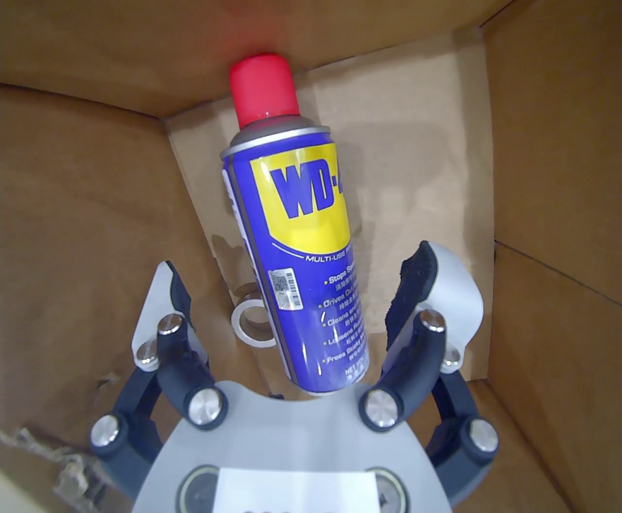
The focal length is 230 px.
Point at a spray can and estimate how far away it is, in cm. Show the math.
Location: (297, 233)
Edges: (240, 234), (347, 215)
Size in pixels = sqrt((347 - 240)^2 + (234 - 215)^2) = 109 px
Actual size: about 5.9 cm
Distance = focal length * actual size / size in pixels = 230 * 5.9 / 109 = 12.4 cm
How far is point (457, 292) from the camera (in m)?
0.08
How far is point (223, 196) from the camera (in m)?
0.17
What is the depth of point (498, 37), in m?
0.12
